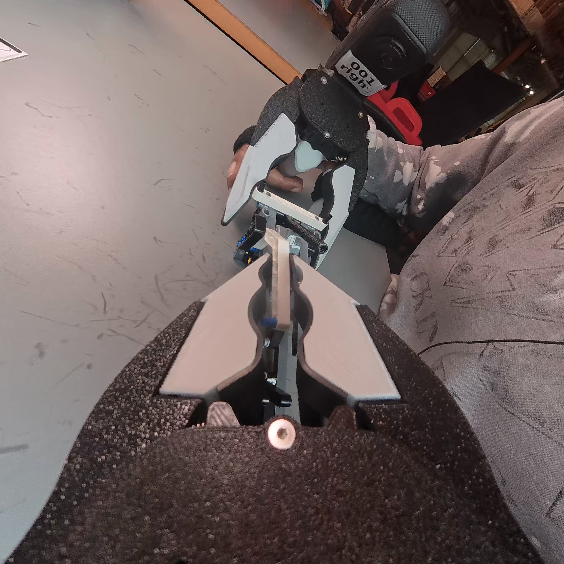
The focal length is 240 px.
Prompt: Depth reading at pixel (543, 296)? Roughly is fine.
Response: about 18 centimeters

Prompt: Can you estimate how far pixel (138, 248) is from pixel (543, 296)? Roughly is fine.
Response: about 31 centimeters

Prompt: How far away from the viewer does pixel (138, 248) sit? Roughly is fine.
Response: about 18 centimeters

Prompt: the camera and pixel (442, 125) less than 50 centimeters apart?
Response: no

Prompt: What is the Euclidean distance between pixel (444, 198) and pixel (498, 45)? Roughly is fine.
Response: about 682 centimeters

